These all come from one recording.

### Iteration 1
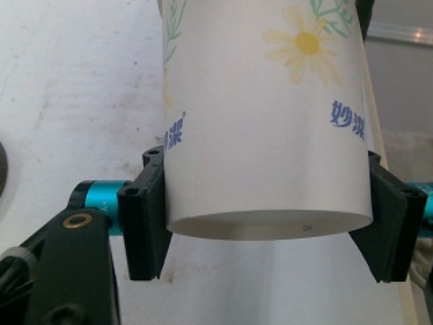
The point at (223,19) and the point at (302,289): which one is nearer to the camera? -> point at (223,19)
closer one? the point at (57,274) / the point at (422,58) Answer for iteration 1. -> point at (57,274)
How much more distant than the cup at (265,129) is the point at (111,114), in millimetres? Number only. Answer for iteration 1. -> 181

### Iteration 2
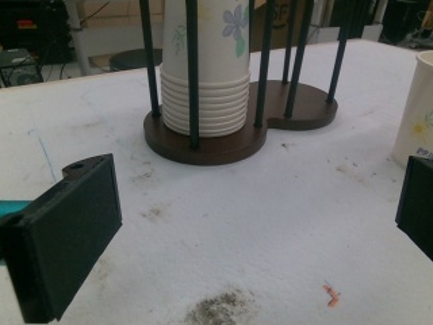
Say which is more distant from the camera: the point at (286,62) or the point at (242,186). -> point at (286,62)
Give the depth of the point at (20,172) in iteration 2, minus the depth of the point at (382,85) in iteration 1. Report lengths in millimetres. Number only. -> -779
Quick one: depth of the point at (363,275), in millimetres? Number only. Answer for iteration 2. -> 146
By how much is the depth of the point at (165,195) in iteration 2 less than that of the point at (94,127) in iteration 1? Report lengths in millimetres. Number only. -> 36
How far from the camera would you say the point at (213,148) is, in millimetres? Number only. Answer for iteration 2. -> 225
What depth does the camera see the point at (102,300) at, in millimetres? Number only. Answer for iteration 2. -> 134
